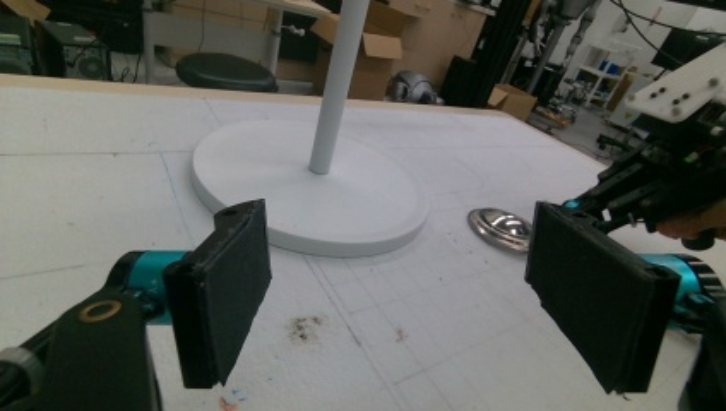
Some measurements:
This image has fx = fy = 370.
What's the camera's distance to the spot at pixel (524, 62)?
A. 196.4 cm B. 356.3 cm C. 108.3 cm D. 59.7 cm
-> B
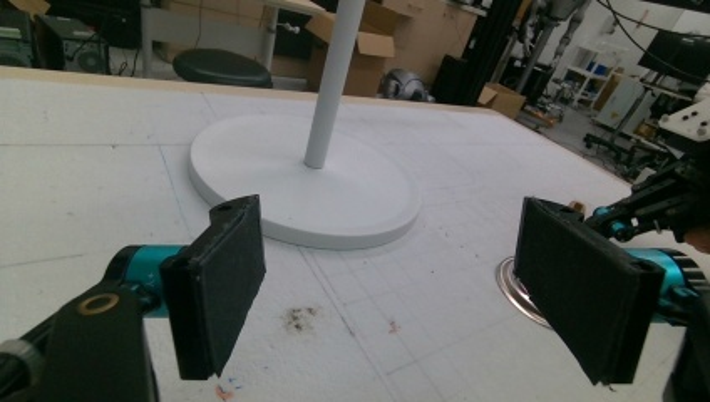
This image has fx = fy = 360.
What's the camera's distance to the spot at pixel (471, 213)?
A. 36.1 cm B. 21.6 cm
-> A
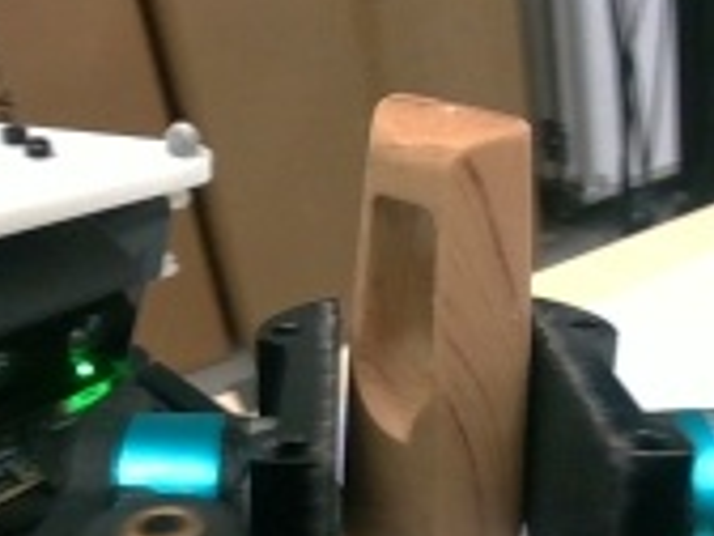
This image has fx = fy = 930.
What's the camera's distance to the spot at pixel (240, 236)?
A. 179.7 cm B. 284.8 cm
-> A
